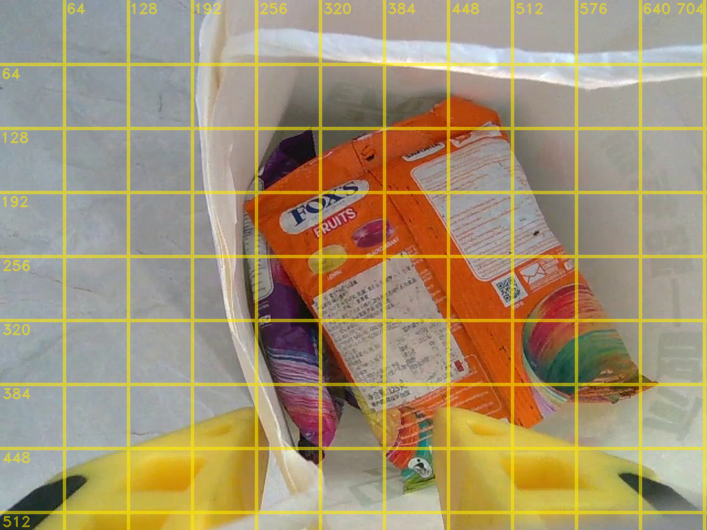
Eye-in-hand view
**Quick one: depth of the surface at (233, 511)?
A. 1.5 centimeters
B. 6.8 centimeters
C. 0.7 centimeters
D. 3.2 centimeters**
B

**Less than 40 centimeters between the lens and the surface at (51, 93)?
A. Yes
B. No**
A

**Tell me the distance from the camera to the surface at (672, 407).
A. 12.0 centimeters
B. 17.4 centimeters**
B

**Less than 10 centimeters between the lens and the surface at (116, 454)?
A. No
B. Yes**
B

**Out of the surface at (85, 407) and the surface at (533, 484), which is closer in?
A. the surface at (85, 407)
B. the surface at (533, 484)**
B

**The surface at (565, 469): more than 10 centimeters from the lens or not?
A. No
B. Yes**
A

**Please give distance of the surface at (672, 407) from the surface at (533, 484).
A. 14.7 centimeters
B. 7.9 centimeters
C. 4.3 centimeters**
A

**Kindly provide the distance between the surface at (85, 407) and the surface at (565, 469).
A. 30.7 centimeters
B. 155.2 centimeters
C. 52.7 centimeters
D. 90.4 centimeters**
A

